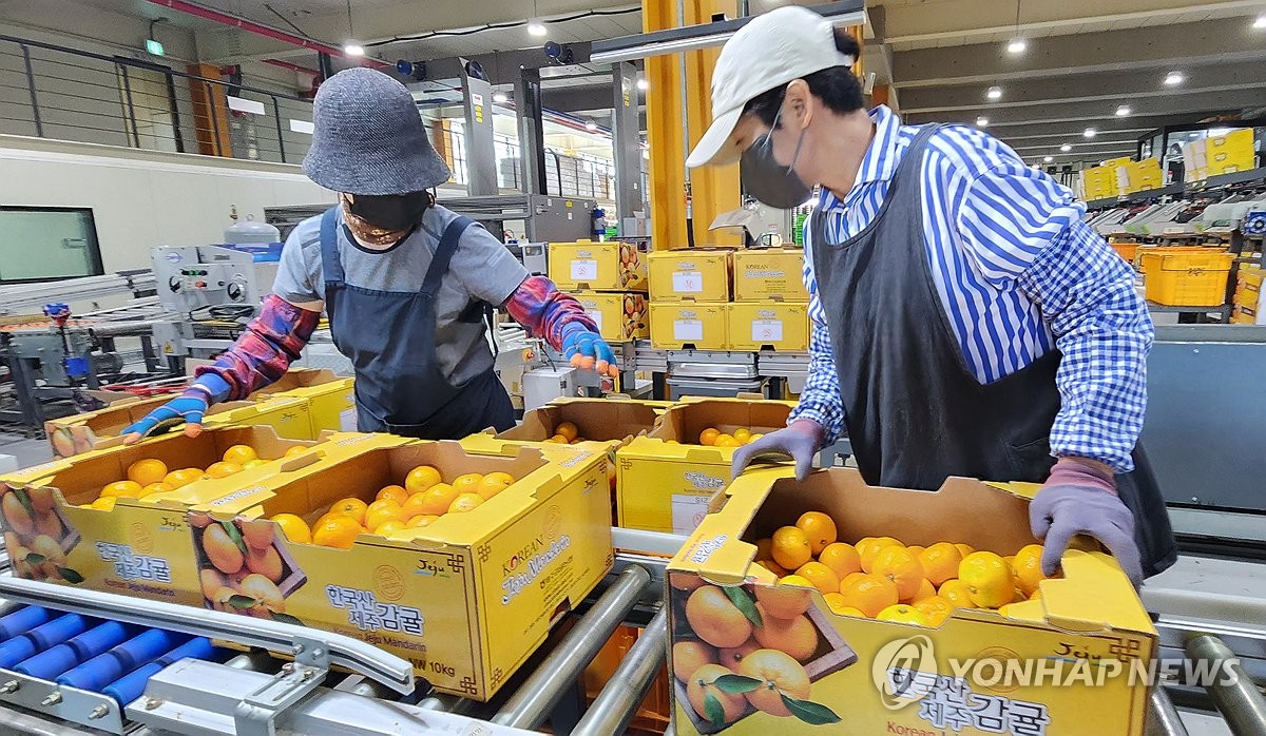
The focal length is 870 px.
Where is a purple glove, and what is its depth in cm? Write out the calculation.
Position in the image: (1084, 515)
Edge pixels: (1044, 484), (1142, 566)
Size in pixels = √((1142 − 1044)² + (566 − 484)²) = 128 px
Physical size ≈ 13.6 cm
Distance from the camera = focal length × physical size / size in pixels = 870 × 13.6 / 128 = 92.4 cm
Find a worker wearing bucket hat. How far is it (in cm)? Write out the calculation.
Position in the image: (390, 285)
Edge pixels: (329, 80), (436, 437)
Size in pixels = √((436 − 329)² + (437 − 80)²) = 373 px
Physical size ≈ 70.6 cm
Distance from the camera = focal length × physical size / size in pixels = 870 × 70.6 / 373 = 164.7 cm
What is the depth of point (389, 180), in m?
1.470
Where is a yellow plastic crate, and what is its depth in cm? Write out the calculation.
Position in the image: (1186, 277)
Edge pixels: (1146, 278), (1226, 277)
Size in pixels = √((1226 − 1146)² + (278 − 277)²) = 80 px
Physical size ≈ 43.3 cm
Distance from the camera = focal length × physical size / size in pixels = 870 × 43.3 / 80 = 470.9 cm
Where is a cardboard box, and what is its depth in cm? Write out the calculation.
Position in the image: (432, 566)
Edge pixels: (192, 552), (610, 559)
Size in pixels = √((610 − 192)² + (559 − 552)²) = 418 px
Physical size ≈ 47.7 cm
Distance from the camera = focal length × physical size / size in pixels = 870 × 47.7 / 418 = 99.3 cm
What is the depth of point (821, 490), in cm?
115.5
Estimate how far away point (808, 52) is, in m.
1.204
